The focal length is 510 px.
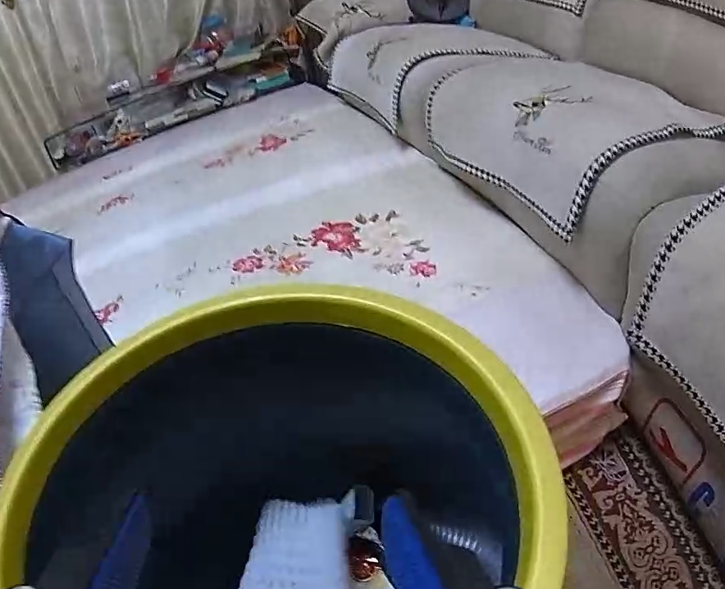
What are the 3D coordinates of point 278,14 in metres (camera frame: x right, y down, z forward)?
(-0.376, -1.548, 2.437)

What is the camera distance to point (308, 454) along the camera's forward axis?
0.295 meters

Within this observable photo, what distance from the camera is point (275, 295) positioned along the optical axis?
0.820 feet

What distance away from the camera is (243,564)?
309 millimetres

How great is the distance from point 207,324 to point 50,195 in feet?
7.089

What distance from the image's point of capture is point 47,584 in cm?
6.2

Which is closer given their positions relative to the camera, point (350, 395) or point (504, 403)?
point (504, 403)

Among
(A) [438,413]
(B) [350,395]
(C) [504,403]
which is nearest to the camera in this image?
(C) [504,403]

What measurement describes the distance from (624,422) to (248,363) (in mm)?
915

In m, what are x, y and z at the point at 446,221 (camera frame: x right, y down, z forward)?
(0.202, -0.176, 1.185)

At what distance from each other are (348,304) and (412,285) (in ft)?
2.594

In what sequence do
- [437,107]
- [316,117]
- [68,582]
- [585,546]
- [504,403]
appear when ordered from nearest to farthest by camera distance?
[68,582], [504,403], [585,546], [437,107], [316,117]

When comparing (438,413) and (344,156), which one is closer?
(438,413)

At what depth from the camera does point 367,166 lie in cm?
146.7

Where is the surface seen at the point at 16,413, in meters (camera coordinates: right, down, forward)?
(-0.210, 0.068, 0.250)

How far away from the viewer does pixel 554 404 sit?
30.04 inches

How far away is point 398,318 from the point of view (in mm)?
228

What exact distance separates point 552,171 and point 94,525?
903 millimetres

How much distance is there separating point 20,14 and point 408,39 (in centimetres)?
199.1

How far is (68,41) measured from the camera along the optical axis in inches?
82.60

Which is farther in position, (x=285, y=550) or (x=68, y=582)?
(x=285, y=550)

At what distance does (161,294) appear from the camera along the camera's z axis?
113.7cm

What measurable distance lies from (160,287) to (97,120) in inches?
62.22
